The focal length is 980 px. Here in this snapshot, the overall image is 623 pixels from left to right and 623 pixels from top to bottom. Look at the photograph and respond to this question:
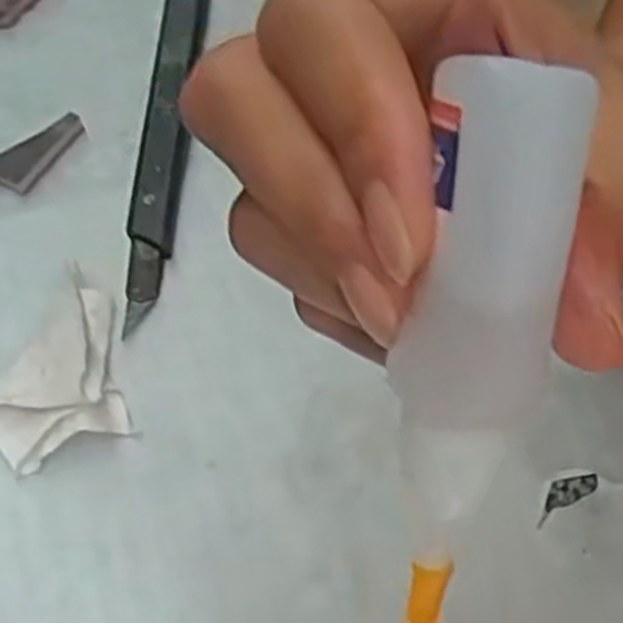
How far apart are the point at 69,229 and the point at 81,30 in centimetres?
9.1

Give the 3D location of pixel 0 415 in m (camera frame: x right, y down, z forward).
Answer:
(-0.090, 0.030, 0.292)

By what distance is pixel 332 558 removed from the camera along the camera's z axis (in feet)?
0.871

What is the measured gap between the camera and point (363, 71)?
13.1 centimetres

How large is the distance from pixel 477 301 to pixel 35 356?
205 mm

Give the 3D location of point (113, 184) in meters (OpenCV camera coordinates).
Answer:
(-0.065, -0.042, 0.334)

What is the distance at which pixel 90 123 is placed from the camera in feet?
1.137

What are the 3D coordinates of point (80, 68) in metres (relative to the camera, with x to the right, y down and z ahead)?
(-0.082, -0.087, 0.362)

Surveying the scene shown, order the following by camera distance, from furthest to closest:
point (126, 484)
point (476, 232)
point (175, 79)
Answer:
point (175, 79), point (126, 484), point (476, 232)

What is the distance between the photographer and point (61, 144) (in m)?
0.341

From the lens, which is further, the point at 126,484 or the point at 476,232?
the point at 126,484

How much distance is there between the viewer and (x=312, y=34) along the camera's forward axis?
0.134 m

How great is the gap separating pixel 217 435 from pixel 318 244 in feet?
0.499

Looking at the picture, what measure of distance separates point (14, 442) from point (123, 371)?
3.7 cm

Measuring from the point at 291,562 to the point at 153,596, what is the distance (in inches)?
1.51

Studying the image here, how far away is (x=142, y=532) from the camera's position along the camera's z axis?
27.6 centimetres

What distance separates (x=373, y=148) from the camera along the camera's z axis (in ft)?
0.426

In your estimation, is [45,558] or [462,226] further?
[45,558]

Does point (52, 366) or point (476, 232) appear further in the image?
point (52, 366)

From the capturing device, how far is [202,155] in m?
0.323

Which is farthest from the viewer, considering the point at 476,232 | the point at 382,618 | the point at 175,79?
the point at 175,79

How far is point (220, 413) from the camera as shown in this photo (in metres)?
0.289

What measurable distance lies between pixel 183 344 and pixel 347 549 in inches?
3.18
